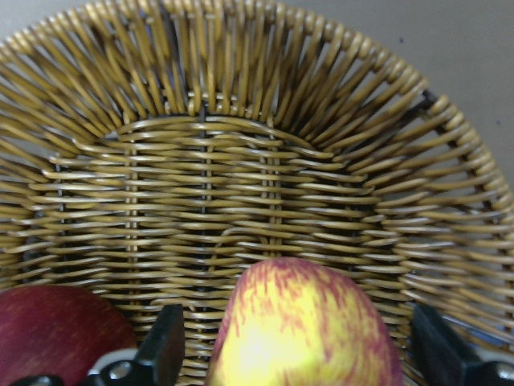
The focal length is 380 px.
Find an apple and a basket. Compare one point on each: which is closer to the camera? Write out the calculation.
Apple: pixel (300, 326), depth ≈ 10.9 cm
Basket: pixel (191, 141), depth ≈ 15.7 cm
Depths: 10.9 < 15.7
Answer: apple
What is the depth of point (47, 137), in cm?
14.9
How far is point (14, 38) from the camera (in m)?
0.118
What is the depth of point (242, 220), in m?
0.166
